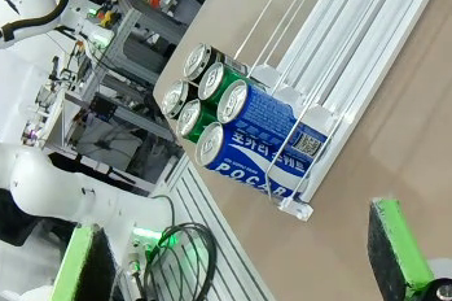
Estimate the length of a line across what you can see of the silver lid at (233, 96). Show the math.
Physical size ≈ 4.8 cm
Edges: (222, 120), (242, 81)
Apparent size = √((242 - 222)² + (120 - 81)²) = 44 px
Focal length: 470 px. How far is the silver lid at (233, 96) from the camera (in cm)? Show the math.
Distance = focal length · physical size / apparent size = 470 · 4.8 / 44 = 51.3 cm
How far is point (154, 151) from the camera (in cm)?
331.0
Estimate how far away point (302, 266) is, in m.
0.52
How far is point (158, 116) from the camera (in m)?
3.11
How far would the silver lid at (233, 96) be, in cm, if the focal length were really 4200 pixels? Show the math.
Distance = focal length · physical size / apparent size = 4200 · 4.8 / 44 = 458.2 cm
